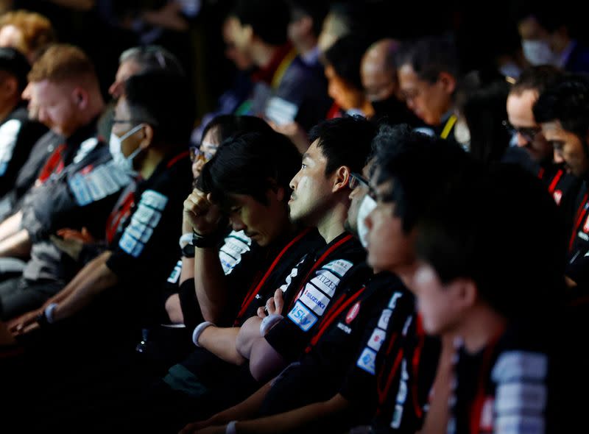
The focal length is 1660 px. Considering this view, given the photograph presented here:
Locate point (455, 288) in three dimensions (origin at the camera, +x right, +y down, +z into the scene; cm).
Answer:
(29, 13, 299)

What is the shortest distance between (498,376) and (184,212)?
2.61 metres

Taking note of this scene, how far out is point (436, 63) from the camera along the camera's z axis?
27.7ft

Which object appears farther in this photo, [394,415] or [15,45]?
[15,45]

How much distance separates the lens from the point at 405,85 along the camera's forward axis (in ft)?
28.0

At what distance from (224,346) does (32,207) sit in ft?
9.75

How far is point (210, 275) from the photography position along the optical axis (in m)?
5.37

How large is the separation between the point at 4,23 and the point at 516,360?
8.84 meters

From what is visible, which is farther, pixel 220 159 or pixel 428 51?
pixel 428 51

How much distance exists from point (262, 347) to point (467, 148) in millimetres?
2718

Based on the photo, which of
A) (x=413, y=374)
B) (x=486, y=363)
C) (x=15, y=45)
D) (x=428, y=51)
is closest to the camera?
(x=486, y=363)

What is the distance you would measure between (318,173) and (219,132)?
125 centimetres

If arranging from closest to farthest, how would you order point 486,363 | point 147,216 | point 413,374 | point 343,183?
point 486,363, point 413,374, point 343,183, point 147,216

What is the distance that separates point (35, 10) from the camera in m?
13.7

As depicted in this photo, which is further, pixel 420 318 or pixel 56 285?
pixel 56 285

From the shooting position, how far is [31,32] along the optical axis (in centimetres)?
1105

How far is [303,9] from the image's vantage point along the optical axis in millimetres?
11867

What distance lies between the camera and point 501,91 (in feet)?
24.2

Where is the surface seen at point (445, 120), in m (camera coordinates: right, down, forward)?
(0.73, -0.46, 7.96)

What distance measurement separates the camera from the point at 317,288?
14.8ft

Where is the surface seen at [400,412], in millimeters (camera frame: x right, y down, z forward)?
(233, 429, 3641)

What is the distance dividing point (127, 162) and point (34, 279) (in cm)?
92

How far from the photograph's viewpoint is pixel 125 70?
8.64 metres
